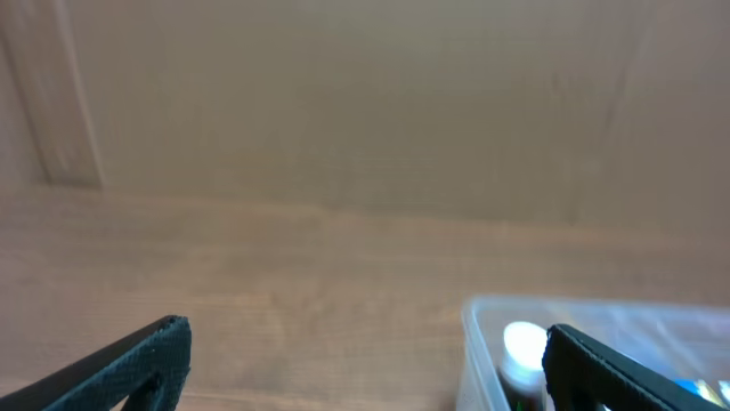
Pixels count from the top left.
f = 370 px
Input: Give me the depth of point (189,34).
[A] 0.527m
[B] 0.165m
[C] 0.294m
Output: [A] 0.527m
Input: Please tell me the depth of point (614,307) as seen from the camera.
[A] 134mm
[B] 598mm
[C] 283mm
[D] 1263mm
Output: [C] 283mm
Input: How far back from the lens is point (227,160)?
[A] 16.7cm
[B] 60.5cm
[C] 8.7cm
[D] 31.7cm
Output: [B] 60.5cm
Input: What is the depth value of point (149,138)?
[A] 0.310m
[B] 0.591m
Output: [B] 0.591m
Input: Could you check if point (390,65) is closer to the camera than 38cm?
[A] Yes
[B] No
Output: [B] No
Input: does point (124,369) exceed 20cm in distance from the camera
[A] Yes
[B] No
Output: [B] No
